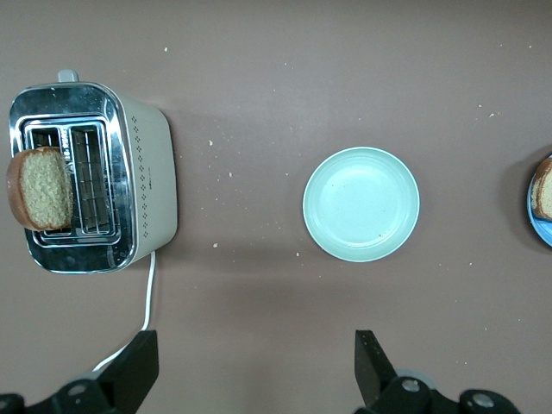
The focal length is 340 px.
The spot at pixel [82, 241] and the spot at pixel [418, 42]: distance?
A: 156 mm
B: 600 mm
C: 383 mm
D: 245 mm
Answer: B
Say which is more distant from the camera: the spot at pixel [204, 322] or the spot at pixel [82, 241].
A: the spot at pixel [204, 322]
B: the spot at pixel [82, 241]
Answer: A
Of the spot at pixel [75, 214] and the spot at pixel [518, 54], which has the smaller depth?
A: the spot at pixel [518, 54]
B: the spot at pixel [75, 214]
Answer: B
what is distance of the spot at pixel [164, 319] to the camera
A: 374 mm
B: 1093 mm
C: 639 mm
D: 1869 mm
Answer: C
Say the depth of the spot at pixel [418, 42].
A: 555 mm
B: 142 mm
C: 72 mm
D: 281 mm
Answer: A
depth from camera for the spot at pixel [325, 105]
A: 575 mm
B: 363 mm
Answer: A
